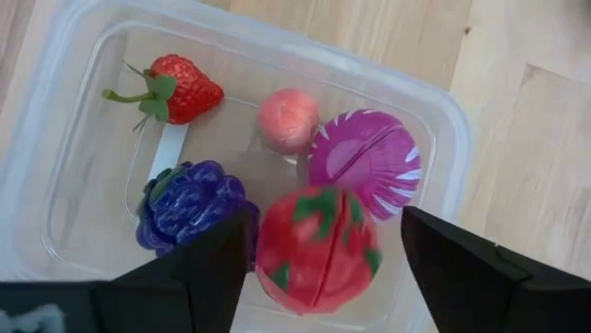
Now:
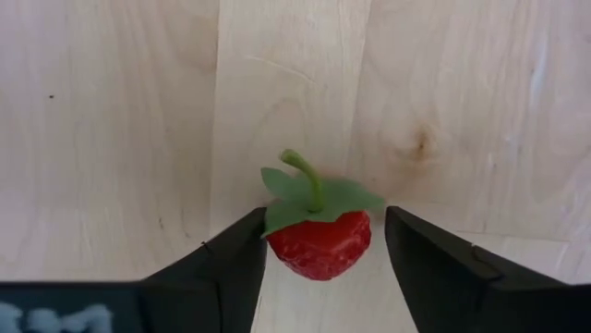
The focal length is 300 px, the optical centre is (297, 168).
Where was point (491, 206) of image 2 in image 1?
out of view
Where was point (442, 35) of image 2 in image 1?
out of view
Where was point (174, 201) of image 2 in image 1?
out of view
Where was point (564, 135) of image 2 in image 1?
out of view
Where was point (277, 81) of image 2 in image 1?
out of view
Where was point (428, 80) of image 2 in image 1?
out of view
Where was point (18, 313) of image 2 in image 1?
on the gripper
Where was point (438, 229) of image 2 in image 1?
on the gripper
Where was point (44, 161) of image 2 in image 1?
out of view
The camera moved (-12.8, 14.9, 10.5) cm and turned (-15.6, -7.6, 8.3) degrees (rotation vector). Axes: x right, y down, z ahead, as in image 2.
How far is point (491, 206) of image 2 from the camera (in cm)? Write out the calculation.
Same point in image 1: out of view, so can't triangulate
Estimated depth ~ 11.2 cm
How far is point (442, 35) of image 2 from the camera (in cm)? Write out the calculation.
Same point in image 1: out of view, so can't triangulate
Estimated depth ~ 9.6 cm
